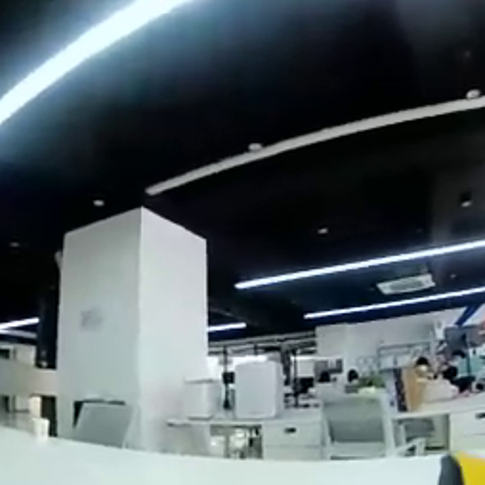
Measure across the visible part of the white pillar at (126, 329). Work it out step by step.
Real size ≈ 145.1 cm
Edges: (60, 329), (205, 329)
Size in the image = 205 - 60 = 145 px
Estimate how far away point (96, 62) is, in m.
2.29
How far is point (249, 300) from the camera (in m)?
5.73
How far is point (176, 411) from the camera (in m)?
3.46
